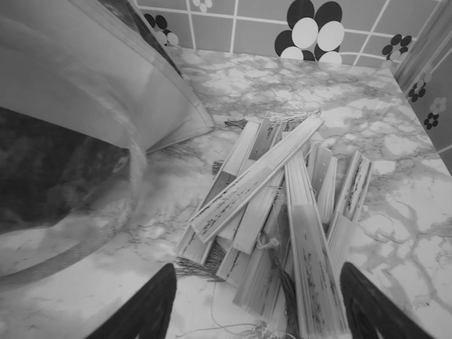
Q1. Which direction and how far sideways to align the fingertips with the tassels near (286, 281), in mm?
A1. The left-right offset of the tassels near (286, 281) with respect to the end effector is 32 mm to the right.

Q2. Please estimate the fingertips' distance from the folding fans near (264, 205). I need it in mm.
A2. The folding fans near (264, 205) sit 130 mm from the gripper's fingertips.

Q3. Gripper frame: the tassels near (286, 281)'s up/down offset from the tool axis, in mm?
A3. The tool-frame vertical offset from the gripper line to the tassels near (286, 281) comes out to 80 mm down.

